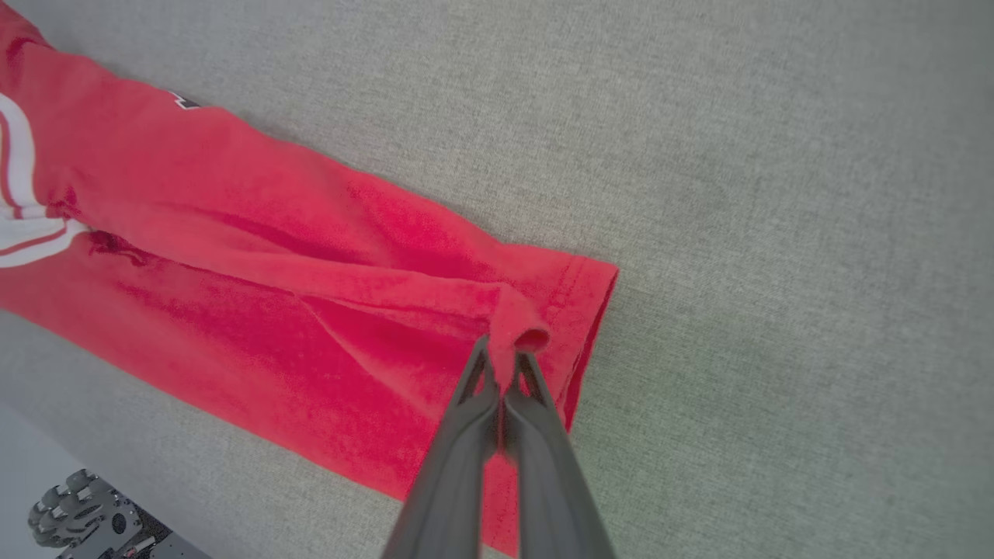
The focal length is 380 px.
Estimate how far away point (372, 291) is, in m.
0.16
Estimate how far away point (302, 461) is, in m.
0.19
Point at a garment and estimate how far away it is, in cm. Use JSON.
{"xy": [270, 282], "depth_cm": 16.8}
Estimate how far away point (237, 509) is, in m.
0.20
